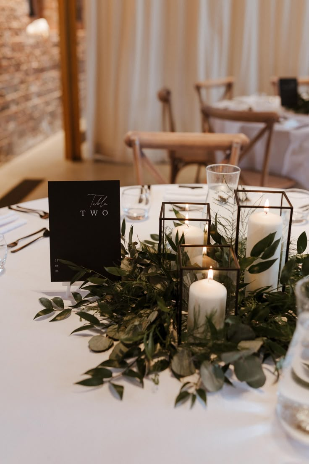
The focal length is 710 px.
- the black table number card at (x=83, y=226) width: 0.15 m.
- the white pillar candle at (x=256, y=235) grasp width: 0.07 m.
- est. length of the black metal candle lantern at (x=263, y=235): 0.19 m.
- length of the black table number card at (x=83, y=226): 0.21 m.
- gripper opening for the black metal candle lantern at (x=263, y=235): 0.11 m.
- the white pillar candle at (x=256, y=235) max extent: 0.17 m.
